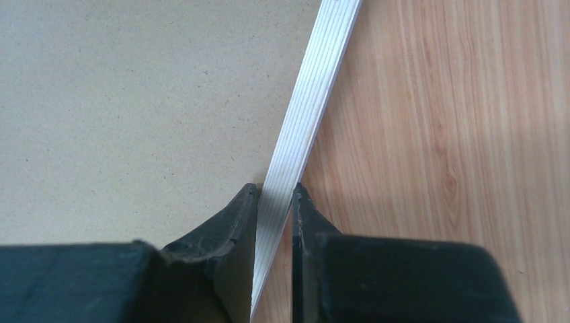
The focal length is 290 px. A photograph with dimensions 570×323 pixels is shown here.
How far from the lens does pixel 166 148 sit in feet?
0.537

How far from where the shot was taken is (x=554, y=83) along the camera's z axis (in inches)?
4.89

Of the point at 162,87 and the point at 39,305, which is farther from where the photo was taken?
the point at 162,87

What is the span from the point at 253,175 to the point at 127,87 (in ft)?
0.292

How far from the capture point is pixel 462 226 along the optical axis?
141 mm

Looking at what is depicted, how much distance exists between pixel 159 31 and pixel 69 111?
0.078 meters

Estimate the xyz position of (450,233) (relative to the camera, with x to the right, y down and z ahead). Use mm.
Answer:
(84, 37, 142)

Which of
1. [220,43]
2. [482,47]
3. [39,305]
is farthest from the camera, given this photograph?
[220,43]

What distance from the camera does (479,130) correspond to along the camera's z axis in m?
0.133

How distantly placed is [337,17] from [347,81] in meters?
0.029

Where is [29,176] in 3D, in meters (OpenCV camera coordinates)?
(-0.167, 0.011, 0.189)

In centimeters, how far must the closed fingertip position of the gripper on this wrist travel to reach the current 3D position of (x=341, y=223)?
4.1

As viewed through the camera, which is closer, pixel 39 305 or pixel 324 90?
pixel 39 305

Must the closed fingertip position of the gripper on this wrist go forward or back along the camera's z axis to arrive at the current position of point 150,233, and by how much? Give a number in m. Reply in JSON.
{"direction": "forward", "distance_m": 0.025}

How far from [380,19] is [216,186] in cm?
11.9

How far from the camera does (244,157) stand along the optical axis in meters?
0.155

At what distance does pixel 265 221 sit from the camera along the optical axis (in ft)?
0.498

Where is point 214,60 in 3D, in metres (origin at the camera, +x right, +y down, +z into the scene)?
(-0.035, -0.052, 0.151)

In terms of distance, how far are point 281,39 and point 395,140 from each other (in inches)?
2.95

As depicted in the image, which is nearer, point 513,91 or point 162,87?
point 513,91

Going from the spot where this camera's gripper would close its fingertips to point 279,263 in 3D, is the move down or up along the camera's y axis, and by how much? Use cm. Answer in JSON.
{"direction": "down", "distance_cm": 3.9}

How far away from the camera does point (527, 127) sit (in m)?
0.129

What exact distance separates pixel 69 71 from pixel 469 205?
233mm

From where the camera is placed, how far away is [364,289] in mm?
30

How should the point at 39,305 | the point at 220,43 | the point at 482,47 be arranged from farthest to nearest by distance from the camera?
the point at 220,43 > the point at 482,47 > the point at 39,305

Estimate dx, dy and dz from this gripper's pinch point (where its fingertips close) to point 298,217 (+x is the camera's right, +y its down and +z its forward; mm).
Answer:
(12, 2, -47)

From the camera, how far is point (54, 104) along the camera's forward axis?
6.96 inches
